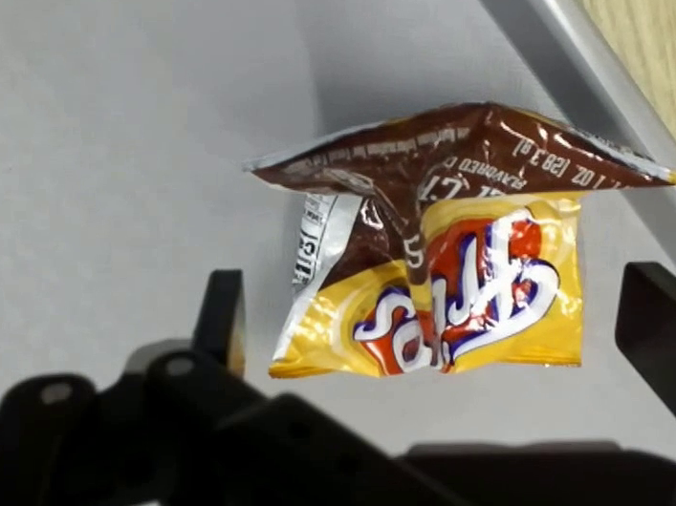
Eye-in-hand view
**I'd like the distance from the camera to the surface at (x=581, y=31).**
8.6 in

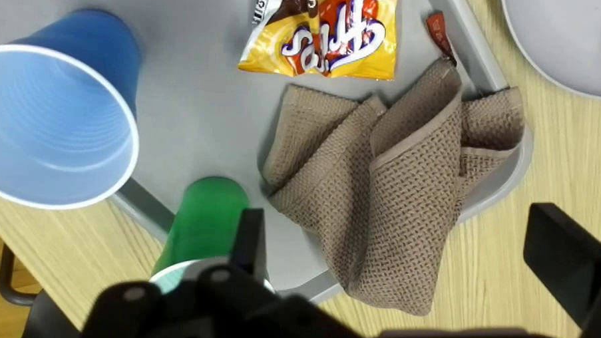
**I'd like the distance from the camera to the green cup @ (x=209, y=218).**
13.5 in

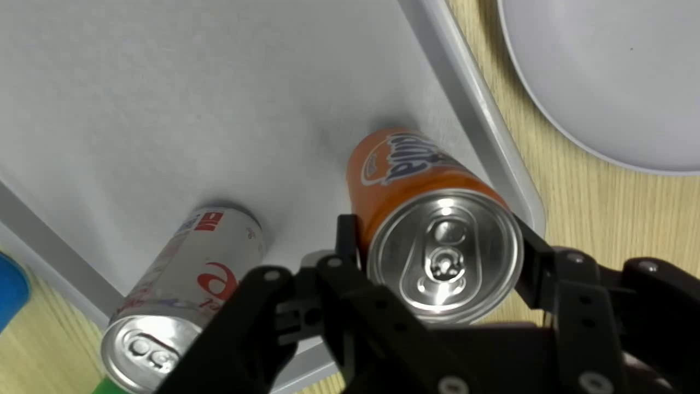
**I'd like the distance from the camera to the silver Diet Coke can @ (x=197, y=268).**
7.7 in

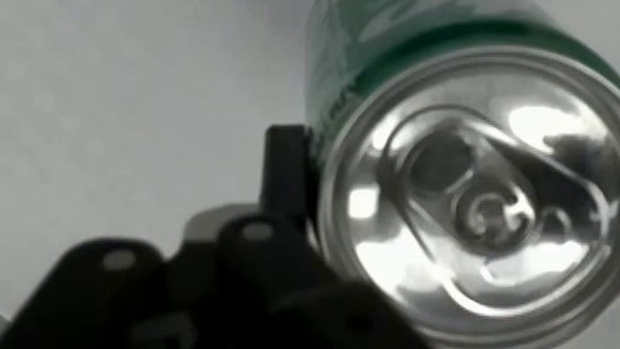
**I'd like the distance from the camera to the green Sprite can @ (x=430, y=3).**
6.1 in

